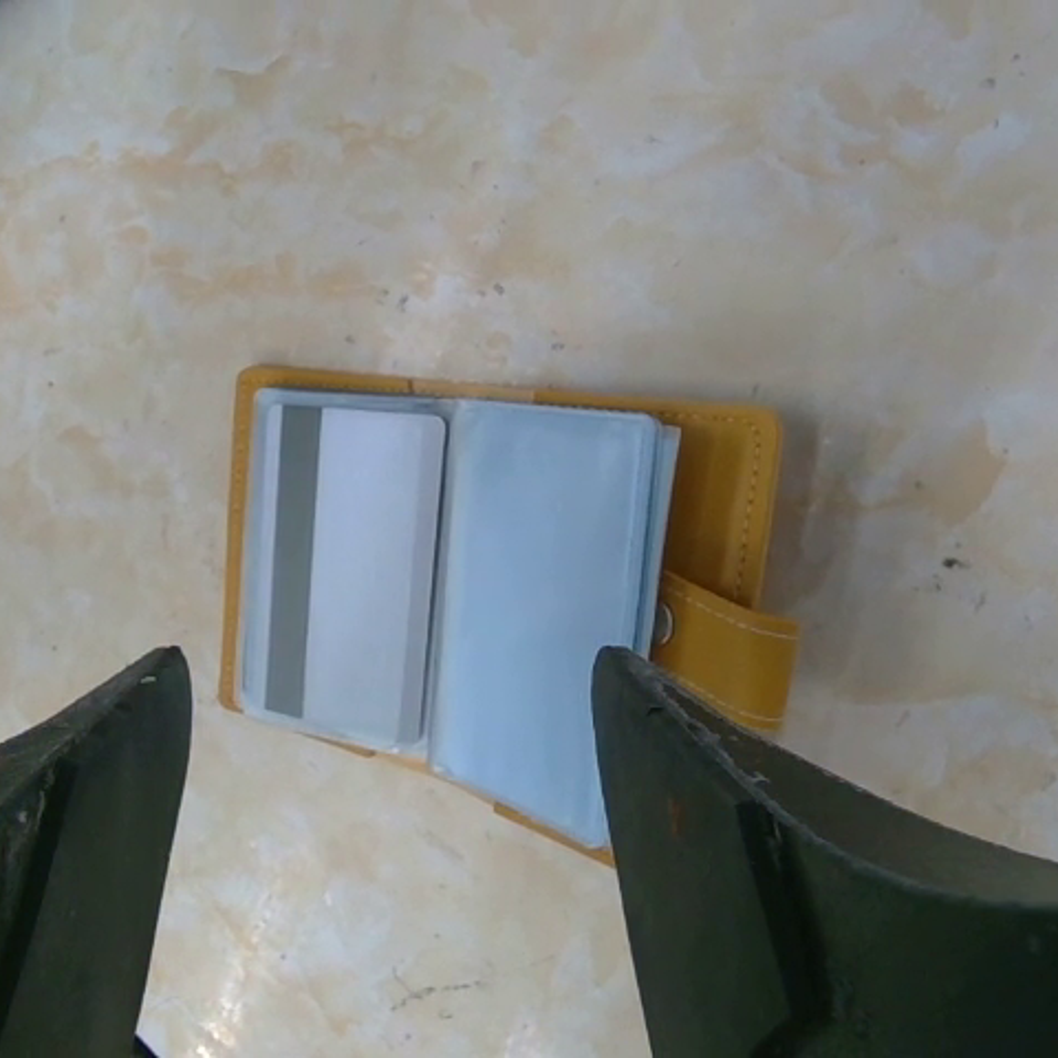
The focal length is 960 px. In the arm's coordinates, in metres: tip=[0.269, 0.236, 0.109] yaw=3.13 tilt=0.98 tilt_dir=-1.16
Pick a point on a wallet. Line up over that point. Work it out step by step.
Wallet: at (433, 560)
Spot straight below the gripper: (564, 628)
Offset right in the picture ≈ -0.040 m
Offset up in the picture ≈ 0.013 m
Picture right, in the arm's axes = (cos(yaw), sin(yaw)) = (cos(3.13), sin(3.13)) = (-1.000, 0.012)
Picture up, in the arm's axes = (-sin(yaw), cos(yaw)) = (-0.012, -1.000)
Move = offset right · picture right + offset up · picture up = -0.040 · (-1.000, 0.012) + 0.013 · (-0.012, -1.000) = (0.040, -0.013) m
Goal = tip + move = (0.269, 0.236) + (0.040, -0.013) = (0.309, 0.223) m
Length of the move = √(0.040² + (-0.013)²) = 0.042 m
Lined up before the move (within 0.02 m)? 0.042 ≥ 0.02, so no
